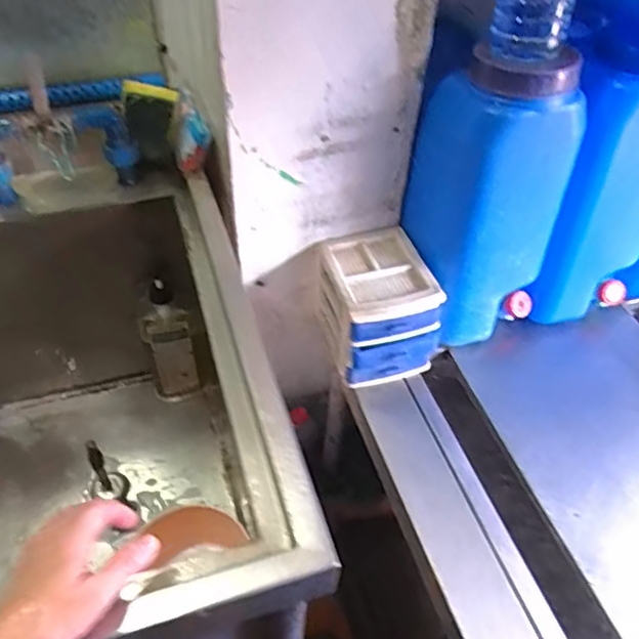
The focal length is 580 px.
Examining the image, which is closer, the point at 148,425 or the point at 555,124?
the point at 555,124

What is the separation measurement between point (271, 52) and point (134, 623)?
57.0 cm

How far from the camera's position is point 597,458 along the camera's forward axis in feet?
2.742

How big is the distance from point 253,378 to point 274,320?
1.340 feet

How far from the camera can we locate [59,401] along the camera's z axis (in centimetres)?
107.2

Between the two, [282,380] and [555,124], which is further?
[282,380]

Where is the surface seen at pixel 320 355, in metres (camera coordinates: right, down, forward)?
(0.001, 0.070, 1.131)

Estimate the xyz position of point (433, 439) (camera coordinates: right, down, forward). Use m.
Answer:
(0.159, 0.167, 0.813)

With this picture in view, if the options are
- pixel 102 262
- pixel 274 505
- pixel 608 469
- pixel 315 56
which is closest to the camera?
pixel 274 505

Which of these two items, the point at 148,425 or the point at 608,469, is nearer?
the point at 608,469

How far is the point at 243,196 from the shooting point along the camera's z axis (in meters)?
0.780

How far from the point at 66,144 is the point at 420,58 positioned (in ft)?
1.566

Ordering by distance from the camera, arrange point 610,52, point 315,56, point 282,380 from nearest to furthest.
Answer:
1. point 315,56
2. point 610,52
3. point 282,380

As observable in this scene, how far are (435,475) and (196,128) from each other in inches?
22.33

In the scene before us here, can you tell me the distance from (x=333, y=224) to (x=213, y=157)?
0.200 meters

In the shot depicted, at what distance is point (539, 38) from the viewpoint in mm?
663

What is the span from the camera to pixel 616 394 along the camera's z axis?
0.924 metres

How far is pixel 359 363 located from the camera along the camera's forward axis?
0.829 metres

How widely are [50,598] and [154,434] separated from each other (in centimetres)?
63.9

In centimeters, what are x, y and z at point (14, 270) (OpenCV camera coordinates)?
(-46.6, -7.4, 89.5)

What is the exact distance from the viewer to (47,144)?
777 millimetres

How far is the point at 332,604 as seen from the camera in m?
1.195

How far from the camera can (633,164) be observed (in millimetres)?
773
